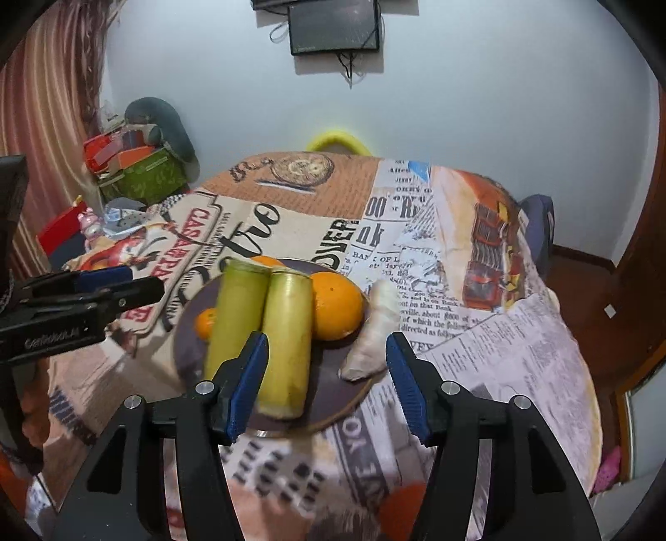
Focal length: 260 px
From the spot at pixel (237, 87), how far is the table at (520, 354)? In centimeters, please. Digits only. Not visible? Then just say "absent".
149.6

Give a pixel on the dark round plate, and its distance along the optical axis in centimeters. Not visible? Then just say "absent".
(328, 399), 18.3 centimeters

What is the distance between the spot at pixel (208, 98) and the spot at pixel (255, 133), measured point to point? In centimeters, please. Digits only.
37.8

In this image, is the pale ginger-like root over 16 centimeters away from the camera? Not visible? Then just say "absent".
yes

